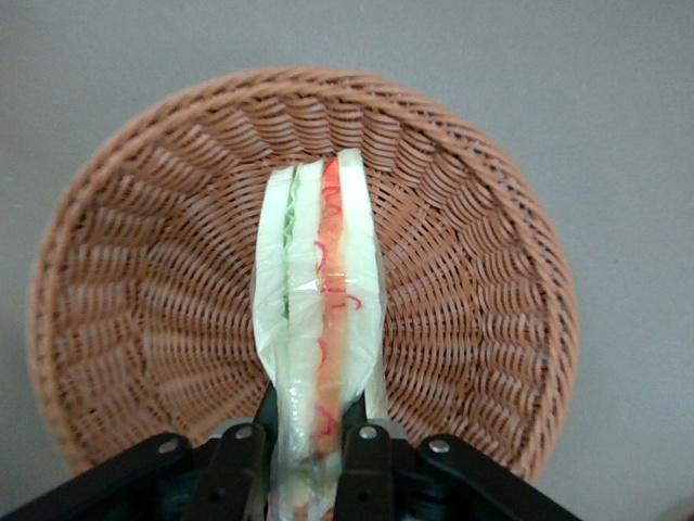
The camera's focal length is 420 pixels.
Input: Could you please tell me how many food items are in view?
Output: There is one food item in view.
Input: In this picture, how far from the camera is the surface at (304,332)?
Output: ~14.3 cm.
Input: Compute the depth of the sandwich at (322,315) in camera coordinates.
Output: ~14.5 cm.
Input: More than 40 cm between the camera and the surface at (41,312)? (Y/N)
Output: N.
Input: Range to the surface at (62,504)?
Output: ~8.9 cm.
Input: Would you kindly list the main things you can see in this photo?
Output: A wrapped sandwich, a wicker basket, a black gripper and a grey surface.
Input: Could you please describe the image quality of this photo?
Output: The image is slightly soft and grainy, but the main things are still clear.
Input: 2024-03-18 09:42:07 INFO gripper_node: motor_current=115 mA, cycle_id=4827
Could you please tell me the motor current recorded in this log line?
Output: 115 mA
